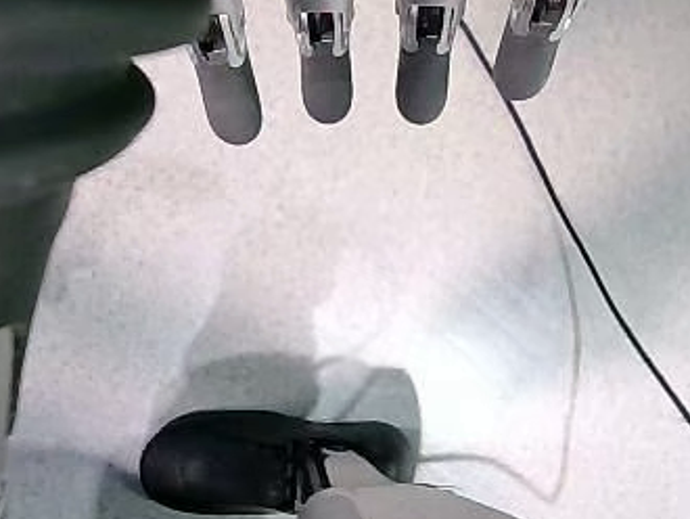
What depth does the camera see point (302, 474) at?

46.9 centimeters

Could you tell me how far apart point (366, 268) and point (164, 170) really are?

17.9 centimeters

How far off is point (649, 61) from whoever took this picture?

55.9 centimeters

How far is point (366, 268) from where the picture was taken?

53.9 centimeters

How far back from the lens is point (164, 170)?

52.8 centimeters

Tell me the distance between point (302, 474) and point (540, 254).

26.0 centimeters

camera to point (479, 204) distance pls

54.3 centimeters

